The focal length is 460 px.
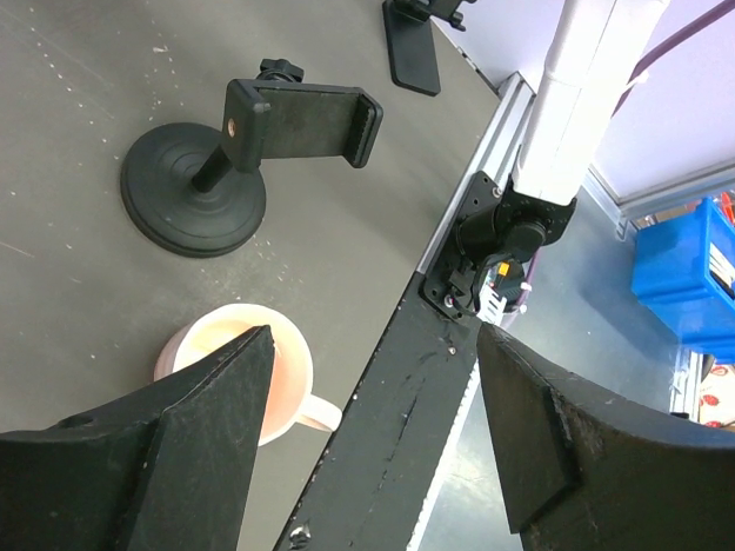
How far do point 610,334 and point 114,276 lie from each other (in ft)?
2.120

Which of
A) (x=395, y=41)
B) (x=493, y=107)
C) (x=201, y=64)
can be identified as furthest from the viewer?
(x=493, y=107)

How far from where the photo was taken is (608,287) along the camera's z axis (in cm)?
69.4

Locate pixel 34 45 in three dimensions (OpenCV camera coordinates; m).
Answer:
(-0.244, -0.168, 0.336)

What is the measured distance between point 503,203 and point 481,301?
147 millimetres

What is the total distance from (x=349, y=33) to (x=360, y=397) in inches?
15.49

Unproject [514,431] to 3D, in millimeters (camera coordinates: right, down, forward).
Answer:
(35, 37, 108)

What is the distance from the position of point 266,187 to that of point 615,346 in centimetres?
55.5

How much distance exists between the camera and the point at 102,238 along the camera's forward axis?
13.12 inches

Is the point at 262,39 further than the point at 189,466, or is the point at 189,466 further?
the point at 262,39

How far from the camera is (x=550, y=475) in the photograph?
85 millimetres

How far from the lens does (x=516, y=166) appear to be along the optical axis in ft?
1.280

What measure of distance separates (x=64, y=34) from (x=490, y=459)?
546 mm

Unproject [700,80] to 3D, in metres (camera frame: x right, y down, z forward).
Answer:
(0.430, -0.252, 0.585)

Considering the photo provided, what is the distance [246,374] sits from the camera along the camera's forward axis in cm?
12.0

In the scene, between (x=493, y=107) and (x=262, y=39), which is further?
(x=493, y=107)

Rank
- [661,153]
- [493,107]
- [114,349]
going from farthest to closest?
[661,153] → [493,107] → [114,349]

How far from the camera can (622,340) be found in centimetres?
68.6

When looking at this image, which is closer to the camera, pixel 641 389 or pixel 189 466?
pixel 189 466

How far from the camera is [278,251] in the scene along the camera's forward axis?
409 millimetres

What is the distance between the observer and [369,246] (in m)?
0.466

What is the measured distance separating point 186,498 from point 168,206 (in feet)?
1.002

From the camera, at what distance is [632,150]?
2.282 ft
